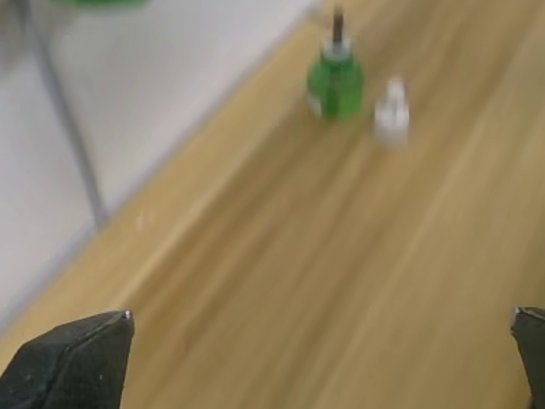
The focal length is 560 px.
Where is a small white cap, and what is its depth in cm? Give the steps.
Position in the image: (391, 111)
Edge pixels: (374, 110), (409, 110)
Size in pixels = 409 - 374 = 35 px
Real size ~ 2.8 cm
Distance = focal length * real size / size in pixels = 560 * 2.8 / 35 = 44.8 cm
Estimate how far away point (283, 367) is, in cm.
34.9
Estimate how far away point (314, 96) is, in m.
0.458
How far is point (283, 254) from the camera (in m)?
0.395
